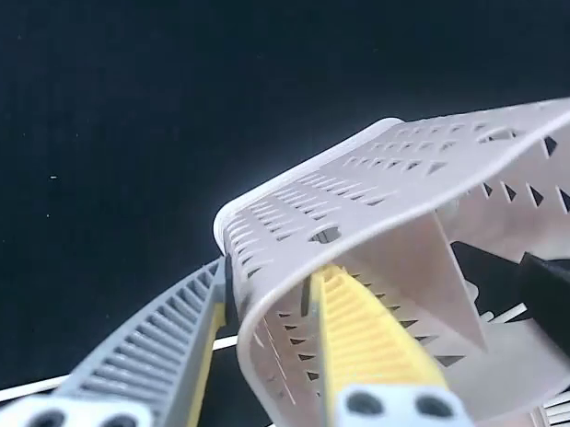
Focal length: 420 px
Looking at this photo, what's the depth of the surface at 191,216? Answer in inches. Approx. 11.5 in.
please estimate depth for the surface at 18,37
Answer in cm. Approx. 29.8 cm.
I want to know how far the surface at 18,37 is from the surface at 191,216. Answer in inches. Approx. 7.2 in.
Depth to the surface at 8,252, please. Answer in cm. Approx. 27.1 cm.
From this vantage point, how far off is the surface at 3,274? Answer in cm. Approx. 26.8 cm.
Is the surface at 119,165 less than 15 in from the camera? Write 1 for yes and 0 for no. 1
